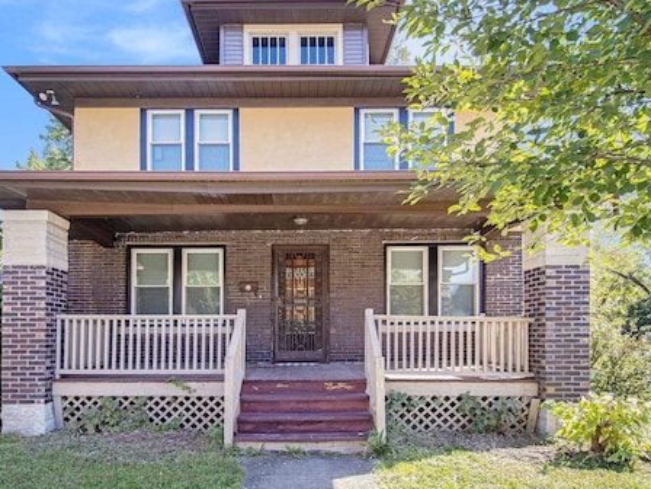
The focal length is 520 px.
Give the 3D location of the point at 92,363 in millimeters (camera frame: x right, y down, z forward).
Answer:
(-3836, 1947, 8143)

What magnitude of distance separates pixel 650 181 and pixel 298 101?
25.3 feet

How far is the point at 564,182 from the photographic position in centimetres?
350

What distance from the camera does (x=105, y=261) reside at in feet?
33.2

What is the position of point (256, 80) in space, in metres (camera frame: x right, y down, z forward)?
(-1.30, -3.02, 9.60)

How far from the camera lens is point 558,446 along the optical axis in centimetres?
680

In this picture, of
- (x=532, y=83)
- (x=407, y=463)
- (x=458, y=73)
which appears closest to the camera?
(x=532, y=83)

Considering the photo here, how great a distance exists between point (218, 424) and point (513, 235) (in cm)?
655

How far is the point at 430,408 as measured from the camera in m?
7.64

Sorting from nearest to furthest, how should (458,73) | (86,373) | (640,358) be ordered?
(458,73), (86,373), (640,358)

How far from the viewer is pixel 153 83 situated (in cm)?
946

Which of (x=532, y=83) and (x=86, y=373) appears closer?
(x=532, y=83)

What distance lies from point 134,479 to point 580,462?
5.00 m

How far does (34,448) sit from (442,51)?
6487 mm

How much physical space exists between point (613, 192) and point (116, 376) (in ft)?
22.7

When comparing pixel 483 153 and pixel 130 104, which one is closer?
pixel 483 153

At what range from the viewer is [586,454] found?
637 cm

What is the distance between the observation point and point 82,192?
700 centimetres

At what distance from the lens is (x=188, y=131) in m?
9.78

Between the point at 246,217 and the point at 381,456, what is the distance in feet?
14.7

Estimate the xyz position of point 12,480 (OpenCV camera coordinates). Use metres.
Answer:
(-3.27, 2.47, 5.06)

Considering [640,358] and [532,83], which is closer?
[532,83]

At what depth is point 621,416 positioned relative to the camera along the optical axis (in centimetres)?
619
